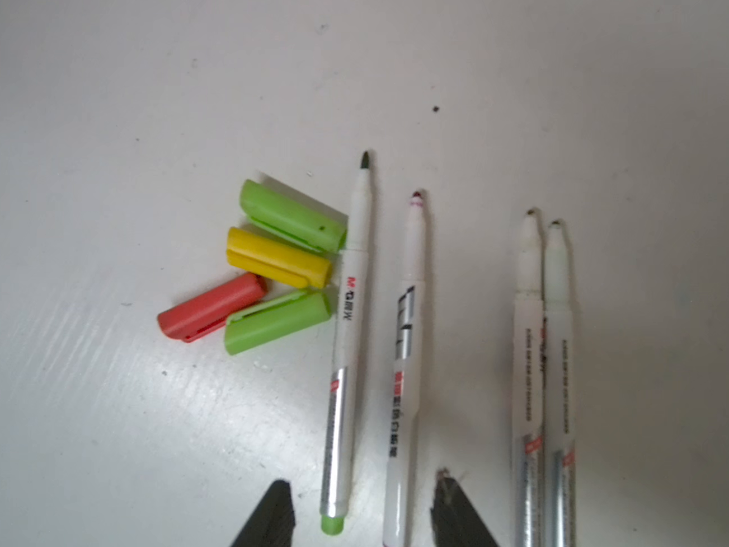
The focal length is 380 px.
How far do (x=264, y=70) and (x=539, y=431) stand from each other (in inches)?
6.60

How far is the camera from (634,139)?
0.142 meters

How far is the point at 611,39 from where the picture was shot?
0.144 metres

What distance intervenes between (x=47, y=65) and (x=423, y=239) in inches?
6.80

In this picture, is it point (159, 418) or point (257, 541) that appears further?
point (159, 418)

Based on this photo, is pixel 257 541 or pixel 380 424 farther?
pixel 380 424

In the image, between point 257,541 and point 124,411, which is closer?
point 257,541

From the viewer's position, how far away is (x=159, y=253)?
0.510ft

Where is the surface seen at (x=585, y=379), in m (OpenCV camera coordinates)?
(0.083, 0.038, 0.141)

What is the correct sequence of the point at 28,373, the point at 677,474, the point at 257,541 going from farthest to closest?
the point at 28,373 > the point at 677,474 > the point at 257,541

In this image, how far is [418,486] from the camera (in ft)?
0.475

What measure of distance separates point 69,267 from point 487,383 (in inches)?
6.99

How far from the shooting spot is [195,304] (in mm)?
145

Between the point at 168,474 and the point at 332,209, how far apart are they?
122mm

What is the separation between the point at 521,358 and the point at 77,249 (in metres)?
0.184

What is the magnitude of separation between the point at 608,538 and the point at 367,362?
0.357 ft

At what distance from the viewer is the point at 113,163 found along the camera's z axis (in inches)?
6.23

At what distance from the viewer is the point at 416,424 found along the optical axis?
5.57 inches

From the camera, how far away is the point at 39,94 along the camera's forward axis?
6.37 inches

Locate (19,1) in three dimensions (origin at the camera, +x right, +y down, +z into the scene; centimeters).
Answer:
(-14.7, -10.8, 16.4)

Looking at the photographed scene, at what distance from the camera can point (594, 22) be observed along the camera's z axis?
0.476ft

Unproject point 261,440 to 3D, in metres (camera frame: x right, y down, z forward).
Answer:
(-0.041, 0.064, 0.150)

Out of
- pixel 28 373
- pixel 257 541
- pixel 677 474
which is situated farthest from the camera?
pixel 28 373
